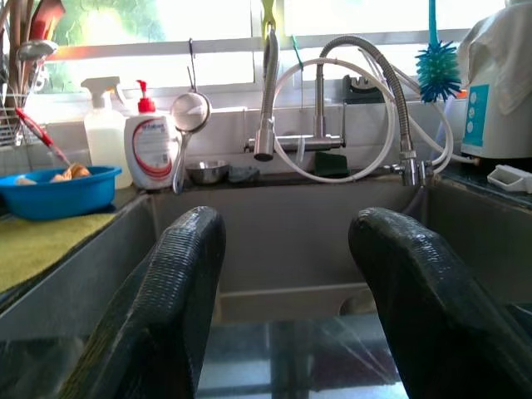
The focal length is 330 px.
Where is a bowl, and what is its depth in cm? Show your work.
Location: (205, 172)
Endpoints: (188, 174), (228, 170)
Apparent span = sqrt((228 - 188)^2 + (174 - 170)^2) = 40 px
Actual span: about 7.1 cm
Depth = focal length * actual span / apparent span = 330 * 7.1 / 40 = 58.6 cm
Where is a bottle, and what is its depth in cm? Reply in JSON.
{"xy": [104, 122], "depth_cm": 58.1}
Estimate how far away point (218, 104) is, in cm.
69.6
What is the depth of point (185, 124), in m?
0.602
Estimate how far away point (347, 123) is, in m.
0.640
